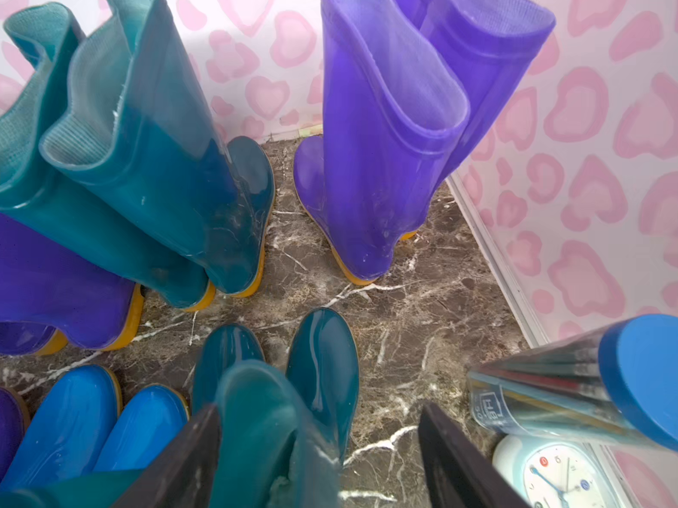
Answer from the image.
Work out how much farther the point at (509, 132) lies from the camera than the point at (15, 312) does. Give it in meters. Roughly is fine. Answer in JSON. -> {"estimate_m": 0.22}
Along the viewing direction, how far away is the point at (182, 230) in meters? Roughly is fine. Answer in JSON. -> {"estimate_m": 0.21}
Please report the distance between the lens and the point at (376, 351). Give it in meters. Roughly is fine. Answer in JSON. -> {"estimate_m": 0.37}
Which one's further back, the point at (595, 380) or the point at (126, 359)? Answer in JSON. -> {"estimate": "point at (126, 359)"}
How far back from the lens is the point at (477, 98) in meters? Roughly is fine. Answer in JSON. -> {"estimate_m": 0.22}
